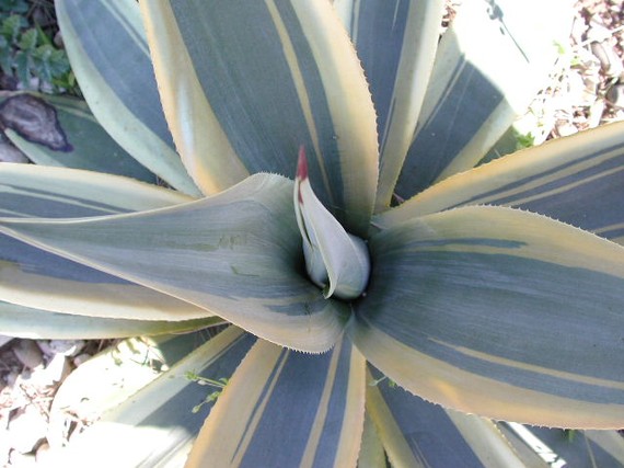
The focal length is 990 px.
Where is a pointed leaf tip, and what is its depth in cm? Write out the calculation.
Position in the image: (327, 243)
Opposite edges: (299, 148), (354, 298)
Span in pixels = sqrt((354 - 299)**2 + (298 - 148)**2) = 160 px
True span ~ 12.7 cm
Distance from the camera = focal length * true span / span in pixels = 990 * 12.7 / 160 = 78.6 cm
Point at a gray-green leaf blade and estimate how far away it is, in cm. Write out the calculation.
Position in the image: (499, 317)
Opposite edges: (372, 277), (620, 354)
Span in pixels = sqrt((620 - 372)**2 + (354 - 277)**2) = 260 px
True span ~ 20.7 cm
Distance from the camera = focal length * true span / span in pixels = 990 * 20.7 / 260 = 78.8 cm
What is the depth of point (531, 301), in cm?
78.4
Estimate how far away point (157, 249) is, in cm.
71.9
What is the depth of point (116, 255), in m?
0.701
